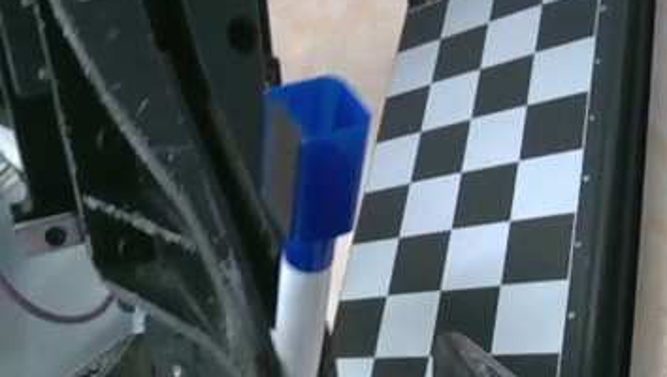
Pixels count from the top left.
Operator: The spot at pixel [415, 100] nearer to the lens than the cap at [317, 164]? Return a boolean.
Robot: false
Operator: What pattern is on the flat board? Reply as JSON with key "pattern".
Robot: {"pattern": "checkerboard"}
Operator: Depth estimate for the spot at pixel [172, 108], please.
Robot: Estimated at 0.178 m.
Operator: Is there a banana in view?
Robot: No, there isn't.
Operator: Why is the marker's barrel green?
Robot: It isn't green; it's white.
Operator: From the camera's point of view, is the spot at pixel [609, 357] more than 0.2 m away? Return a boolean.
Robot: true
